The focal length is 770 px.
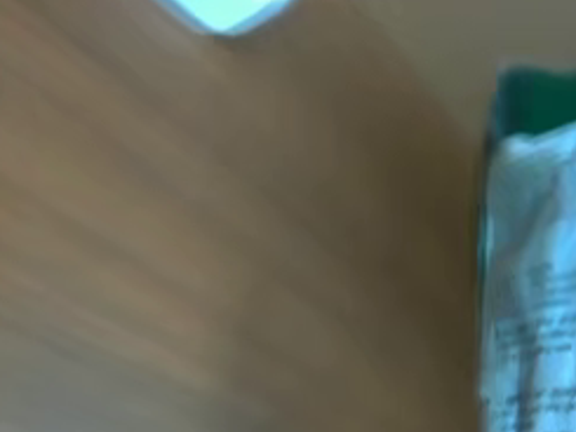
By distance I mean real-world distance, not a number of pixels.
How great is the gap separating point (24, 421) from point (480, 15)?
1.749ft

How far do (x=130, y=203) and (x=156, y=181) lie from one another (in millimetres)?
28

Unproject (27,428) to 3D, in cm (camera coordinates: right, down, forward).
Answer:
(-13.2, 10.7, 36.4)

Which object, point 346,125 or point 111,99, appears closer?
point 111,99

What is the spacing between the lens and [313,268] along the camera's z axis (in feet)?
1.947

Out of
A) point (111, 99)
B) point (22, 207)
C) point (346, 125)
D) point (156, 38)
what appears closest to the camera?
point (22, 207)

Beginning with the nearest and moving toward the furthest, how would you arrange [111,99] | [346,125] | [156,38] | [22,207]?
[22,207]
[111,99]
[156,38]
[346,125]

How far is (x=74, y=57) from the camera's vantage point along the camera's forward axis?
430 mm

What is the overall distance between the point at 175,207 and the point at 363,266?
223mm

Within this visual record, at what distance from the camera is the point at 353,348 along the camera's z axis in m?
0.623

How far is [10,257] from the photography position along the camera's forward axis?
37.4cm

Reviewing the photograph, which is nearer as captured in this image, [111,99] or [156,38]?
[111,99]

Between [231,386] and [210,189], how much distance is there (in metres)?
0.131

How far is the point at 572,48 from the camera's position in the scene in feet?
2.407

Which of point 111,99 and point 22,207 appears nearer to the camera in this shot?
point 22,207

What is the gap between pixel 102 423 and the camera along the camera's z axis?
1.325 feet

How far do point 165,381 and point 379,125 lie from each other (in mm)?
357

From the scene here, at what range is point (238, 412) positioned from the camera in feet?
1.632

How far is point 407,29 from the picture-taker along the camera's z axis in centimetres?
73.5

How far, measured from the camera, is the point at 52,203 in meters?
0.402

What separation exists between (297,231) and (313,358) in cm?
9.7

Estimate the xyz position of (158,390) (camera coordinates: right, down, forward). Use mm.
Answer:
(-77, 104, 441)

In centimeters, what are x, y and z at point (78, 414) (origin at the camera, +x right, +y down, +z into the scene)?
(-11.2, 10.6, 39.1)
